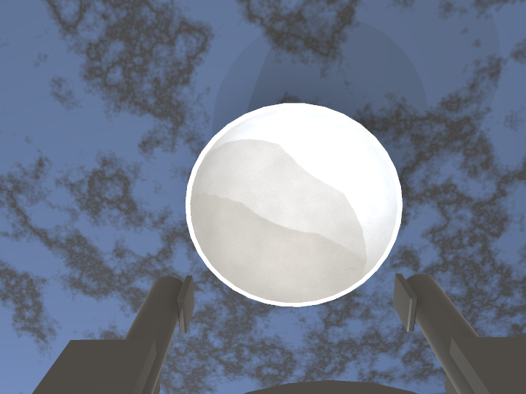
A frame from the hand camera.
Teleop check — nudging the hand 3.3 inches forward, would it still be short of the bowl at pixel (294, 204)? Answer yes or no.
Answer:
yes
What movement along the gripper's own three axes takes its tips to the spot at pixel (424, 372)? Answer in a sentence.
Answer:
The move is 4.8 inches right, 6.6 inches down and 6.0 inches forward.
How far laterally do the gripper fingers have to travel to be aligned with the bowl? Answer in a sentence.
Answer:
It comes to 0.4 inches right.
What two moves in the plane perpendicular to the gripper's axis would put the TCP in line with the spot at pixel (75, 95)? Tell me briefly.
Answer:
Roughly 5.7 inches left and 2.4 inches up.
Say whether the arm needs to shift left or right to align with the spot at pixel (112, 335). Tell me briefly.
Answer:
Confirmed: left.
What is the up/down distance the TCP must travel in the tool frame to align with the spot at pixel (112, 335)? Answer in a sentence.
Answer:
Offset is 5.5 inches down.
